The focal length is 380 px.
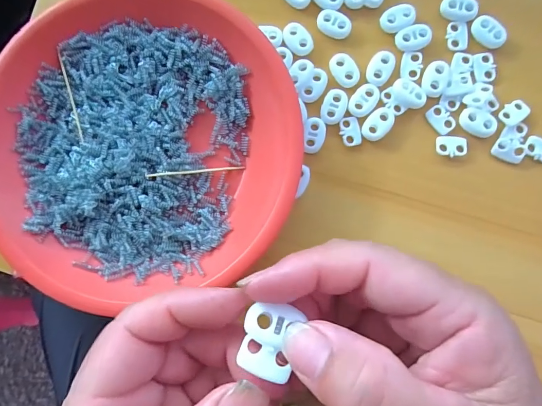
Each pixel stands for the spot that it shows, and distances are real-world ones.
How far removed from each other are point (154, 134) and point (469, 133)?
19.5 centimetres

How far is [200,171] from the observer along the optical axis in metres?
0.238

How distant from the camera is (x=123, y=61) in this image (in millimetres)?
239

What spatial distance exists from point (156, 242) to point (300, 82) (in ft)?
0.441

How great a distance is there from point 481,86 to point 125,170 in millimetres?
226

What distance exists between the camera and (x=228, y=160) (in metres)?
0.240

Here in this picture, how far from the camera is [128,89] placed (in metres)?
0.239

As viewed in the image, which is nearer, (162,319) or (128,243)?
(162,319)

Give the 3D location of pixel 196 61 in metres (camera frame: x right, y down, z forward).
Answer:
(-0.047, -0.089, 0.239)

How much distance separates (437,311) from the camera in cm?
11.4

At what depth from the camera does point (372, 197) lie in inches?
9.31

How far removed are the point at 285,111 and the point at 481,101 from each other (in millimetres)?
121

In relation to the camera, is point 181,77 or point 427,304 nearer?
point 427,304

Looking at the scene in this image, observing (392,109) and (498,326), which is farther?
(392,109)

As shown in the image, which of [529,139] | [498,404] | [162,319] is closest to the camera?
[498,404]

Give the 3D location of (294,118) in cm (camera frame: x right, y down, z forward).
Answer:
(1.3, -4.8, 21.9)

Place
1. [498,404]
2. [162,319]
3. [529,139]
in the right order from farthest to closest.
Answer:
[529,139] → [162,319] → [498,404]

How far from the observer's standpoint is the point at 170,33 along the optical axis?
23.8cm

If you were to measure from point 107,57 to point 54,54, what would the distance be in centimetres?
3.4

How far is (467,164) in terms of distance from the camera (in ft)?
0.773

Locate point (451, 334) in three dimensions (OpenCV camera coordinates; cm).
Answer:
(5.4, 3.9, 11.4)

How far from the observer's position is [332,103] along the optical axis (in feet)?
0.779

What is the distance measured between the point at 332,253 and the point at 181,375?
2.91 inches
